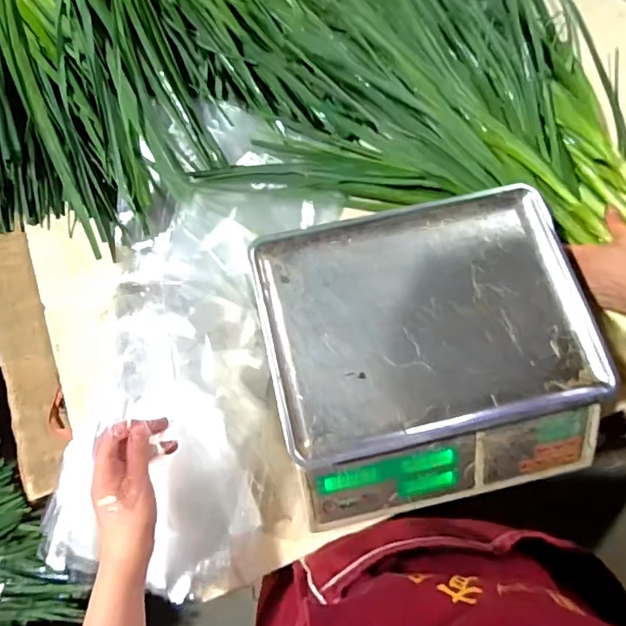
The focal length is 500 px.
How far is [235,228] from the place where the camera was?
2.165 feet

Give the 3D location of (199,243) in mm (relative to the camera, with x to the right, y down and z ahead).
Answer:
(-153, -94, 650)

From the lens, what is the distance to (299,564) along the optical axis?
56.3 centimetres

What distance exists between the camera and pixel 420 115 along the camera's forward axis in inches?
26.66

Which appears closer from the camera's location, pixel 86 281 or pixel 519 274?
pixel 519 274

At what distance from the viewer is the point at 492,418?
540 mm

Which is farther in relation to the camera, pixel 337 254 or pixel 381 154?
pixel 381 154

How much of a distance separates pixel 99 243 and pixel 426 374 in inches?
17.56

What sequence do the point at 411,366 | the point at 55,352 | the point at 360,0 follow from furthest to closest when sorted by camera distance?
the point at 360,0 → the point at 55,352 → the point at 411,366

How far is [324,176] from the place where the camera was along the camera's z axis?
2.237ft

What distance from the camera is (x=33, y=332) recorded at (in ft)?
2.15

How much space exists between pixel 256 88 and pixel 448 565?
1.983ft

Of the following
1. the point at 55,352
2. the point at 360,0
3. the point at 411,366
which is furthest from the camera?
the point at 360,0

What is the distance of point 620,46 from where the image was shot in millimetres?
788

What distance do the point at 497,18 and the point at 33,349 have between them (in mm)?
768

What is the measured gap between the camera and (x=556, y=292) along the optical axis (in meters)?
0.56

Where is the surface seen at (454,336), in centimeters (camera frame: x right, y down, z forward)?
(14.8, 2.3, 54.6)

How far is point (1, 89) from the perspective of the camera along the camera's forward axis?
0.66 meters

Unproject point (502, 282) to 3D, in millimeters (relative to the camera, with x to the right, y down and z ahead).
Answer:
(206, -36, 565)

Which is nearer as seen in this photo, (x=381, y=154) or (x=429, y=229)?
(x=429, y=229)

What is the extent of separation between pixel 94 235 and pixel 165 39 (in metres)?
0.29

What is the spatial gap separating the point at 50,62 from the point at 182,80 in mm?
195

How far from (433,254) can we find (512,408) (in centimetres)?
17.6
